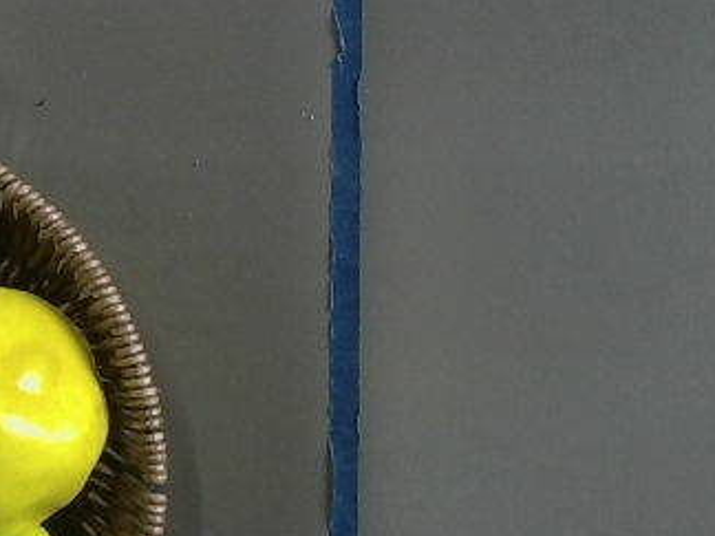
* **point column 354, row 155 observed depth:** 34.5 centimeters.
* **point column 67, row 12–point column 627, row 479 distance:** 24.9 centimeters.
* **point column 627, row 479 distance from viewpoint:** 34.8 centimeters.
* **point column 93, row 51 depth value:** 34.9 centimeters.
